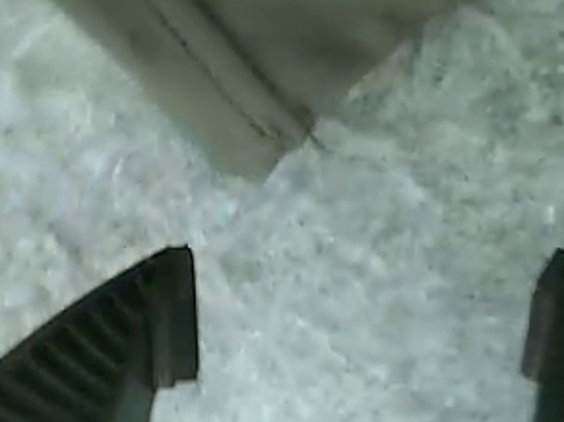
> How far would I have to move to get from the point at (49, 76) to the point at (504, 51) in a straight line? (Unit: inches)
3.5 inches
> What's the camera's distance to the point at (504, 51)? (Unit: inches)
6.6 inches
> Quick one: the point at (219, 326) nearer the lens than the point at (375, 8)?
no
> Say the depth of the point at (138, 103). (Unit: inches)
6.9 inches
> How far is the point at (487, 78) from where the picture was taken? (Unit: inches)
6.6 inches
> What's the spatial distance between the point at (138, 103) and the point at (375, 8)? (Unit: inches)
2.0 inches
